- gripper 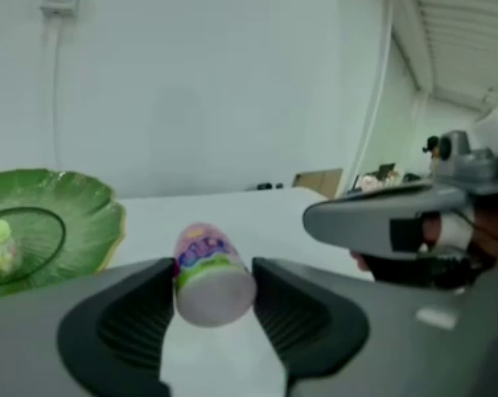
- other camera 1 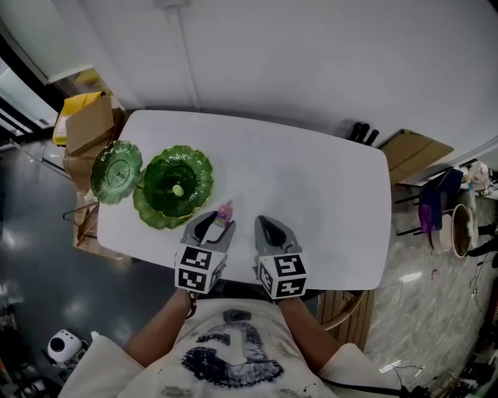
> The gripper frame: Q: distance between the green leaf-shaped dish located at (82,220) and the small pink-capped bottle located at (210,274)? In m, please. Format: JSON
{"result_m": 0.134}
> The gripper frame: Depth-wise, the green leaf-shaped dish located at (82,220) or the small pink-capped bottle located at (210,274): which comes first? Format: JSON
{"result": "small pink-capped bottle"}
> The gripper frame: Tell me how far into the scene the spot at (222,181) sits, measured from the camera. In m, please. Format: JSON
{"result_m": 0.764}
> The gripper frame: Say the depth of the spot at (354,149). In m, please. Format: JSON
{"result_m": 1.531}
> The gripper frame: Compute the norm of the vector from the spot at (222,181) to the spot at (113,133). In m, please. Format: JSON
{"result_m": 0.431}
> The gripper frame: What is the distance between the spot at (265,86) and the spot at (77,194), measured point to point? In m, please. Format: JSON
{"result_m": 0.711}
